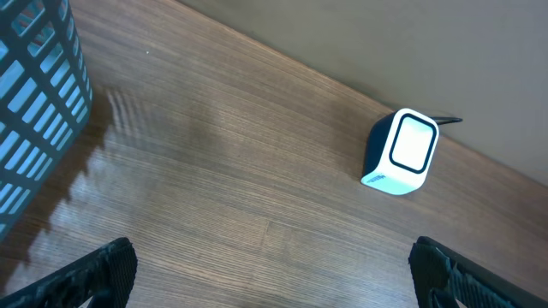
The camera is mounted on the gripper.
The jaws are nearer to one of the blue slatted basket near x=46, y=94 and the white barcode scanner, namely the blue slatted basket.
